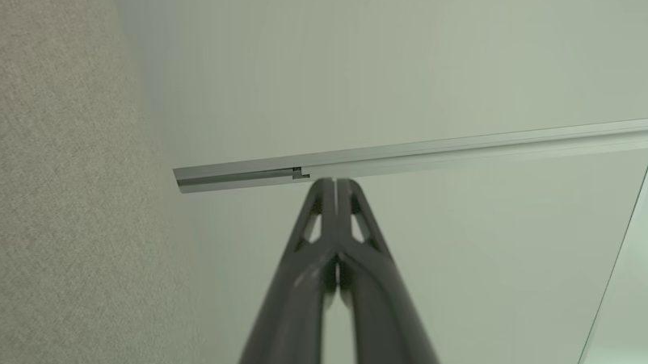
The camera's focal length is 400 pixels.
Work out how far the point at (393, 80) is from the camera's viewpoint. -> 27.6 in.
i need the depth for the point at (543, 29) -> 24.0 in.
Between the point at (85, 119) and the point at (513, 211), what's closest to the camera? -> The point at (85, 119).
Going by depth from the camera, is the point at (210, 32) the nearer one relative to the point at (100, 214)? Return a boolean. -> False
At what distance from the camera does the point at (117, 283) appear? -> 11.5 in.
